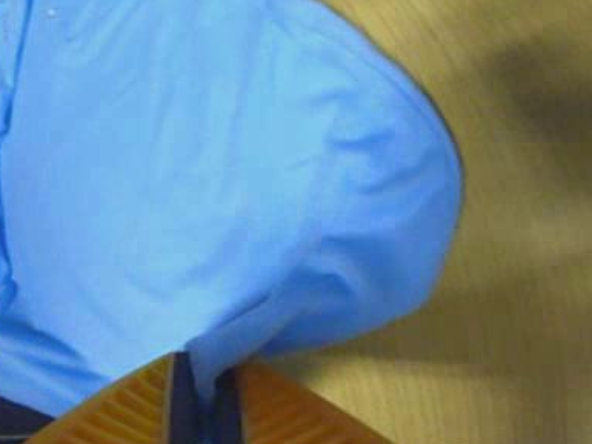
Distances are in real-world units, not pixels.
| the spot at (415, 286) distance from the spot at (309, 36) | 123 millimetres. |
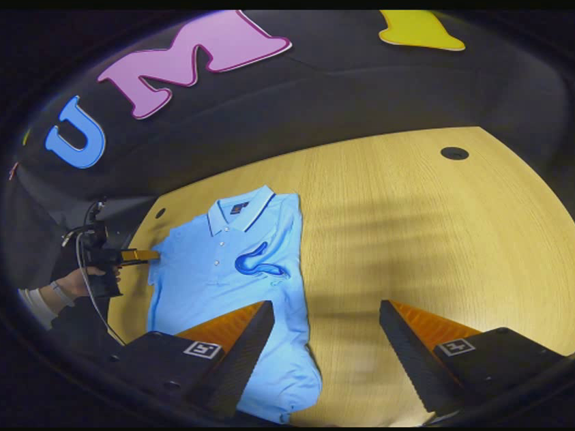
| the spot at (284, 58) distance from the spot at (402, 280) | 490 millimetres. |
